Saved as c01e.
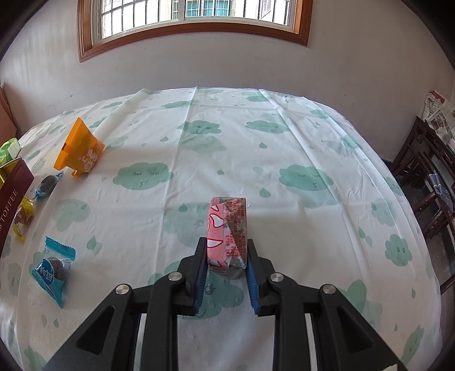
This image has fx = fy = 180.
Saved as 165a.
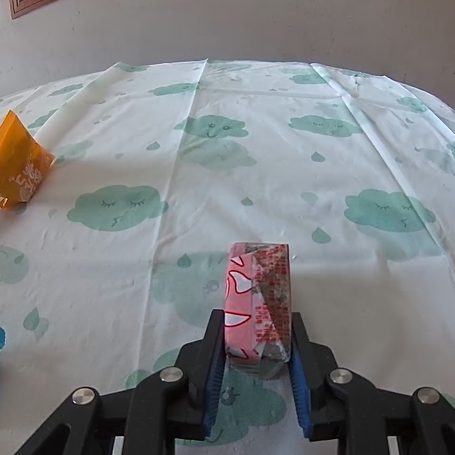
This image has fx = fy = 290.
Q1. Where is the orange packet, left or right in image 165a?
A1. Left

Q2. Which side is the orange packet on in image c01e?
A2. Left

